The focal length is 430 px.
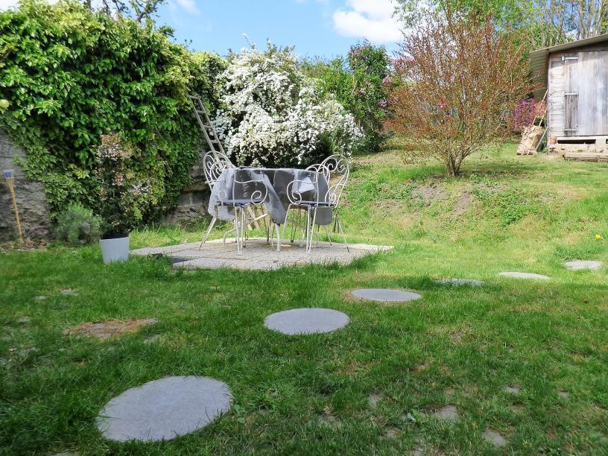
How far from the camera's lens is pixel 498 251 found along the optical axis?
215 inches

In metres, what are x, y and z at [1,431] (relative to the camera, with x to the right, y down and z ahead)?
(-0.88, 0.59, 1.32)

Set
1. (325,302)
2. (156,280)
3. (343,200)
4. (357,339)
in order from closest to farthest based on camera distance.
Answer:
(357,339) < (325,302) < (156,280) < (343,200)

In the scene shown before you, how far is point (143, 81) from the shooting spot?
649cm

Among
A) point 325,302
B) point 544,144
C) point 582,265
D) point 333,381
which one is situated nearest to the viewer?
point 333,381

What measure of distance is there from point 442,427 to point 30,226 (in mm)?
5745

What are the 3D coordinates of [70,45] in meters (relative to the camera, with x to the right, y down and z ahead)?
(-2.98, -2.35, 5.66)

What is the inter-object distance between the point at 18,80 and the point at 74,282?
3.29m

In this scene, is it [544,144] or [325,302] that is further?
[544,144]

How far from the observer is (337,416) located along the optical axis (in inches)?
54.7

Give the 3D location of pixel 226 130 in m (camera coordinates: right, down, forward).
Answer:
(-1.47, -1.88, 8.35)

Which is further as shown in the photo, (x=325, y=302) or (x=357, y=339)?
(x=325, y=302)

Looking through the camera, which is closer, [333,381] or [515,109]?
[333,381]

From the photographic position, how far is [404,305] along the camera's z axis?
258 cm

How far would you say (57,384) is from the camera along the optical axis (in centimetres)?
160

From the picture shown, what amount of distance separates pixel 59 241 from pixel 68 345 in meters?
4.02

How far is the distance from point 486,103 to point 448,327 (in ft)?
21.3

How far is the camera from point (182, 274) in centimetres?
347

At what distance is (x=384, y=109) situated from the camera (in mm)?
12254

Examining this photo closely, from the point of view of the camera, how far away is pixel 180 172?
7319mm

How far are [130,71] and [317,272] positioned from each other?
476 centimetres

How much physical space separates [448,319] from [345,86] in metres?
10.4

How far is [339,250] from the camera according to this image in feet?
15.9
